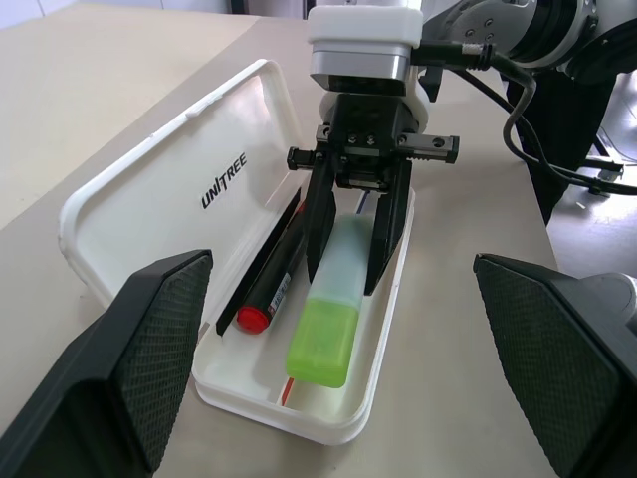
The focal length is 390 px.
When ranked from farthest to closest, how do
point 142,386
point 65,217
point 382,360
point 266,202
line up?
point 266,202
point 382,360
point 65,217
point 142,386

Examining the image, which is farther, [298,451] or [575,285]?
[298,451]

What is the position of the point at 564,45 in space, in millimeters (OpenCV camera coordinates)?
(174, -138, 273)

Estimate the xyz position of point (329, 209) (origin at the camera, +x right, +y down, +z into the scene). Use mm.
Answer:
(7, -17, 216)

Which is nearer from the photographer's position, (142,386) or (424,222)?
(142,386)

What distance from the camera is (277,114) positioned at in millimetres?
251

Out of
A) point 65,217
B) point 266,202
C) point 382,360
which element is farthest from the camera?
point 266,202

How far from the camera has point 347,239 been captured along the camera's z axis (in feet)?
0.705

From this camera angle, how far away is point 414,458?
0.162 m

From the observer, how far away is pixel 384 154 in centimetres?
20.6

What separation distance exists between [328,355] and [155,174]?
110 millimetres

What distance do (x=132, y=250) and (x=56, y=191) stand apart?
0.208 metres

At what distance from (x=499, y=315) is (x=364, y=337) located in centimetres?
12.0

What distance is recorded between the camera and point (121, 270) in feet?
0.516

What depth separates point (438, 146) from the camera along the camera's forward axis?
0.200m

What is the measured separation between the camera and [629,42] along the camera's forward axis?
0.881 feet

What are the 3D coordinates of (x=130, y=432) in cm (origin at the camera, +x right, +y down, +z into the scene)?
(-3.0, 3.1, 6.2)

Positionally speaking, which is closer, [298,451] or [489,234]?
[298,451]

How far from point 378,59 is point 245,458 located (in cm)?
17.3

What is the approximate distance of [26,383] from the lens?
0.187 meters

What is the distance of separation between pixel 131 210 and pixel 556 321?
156 mm

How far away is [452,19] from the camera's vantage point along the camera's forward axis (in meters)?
0.266

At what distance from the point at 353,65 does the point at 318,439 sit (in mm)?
158
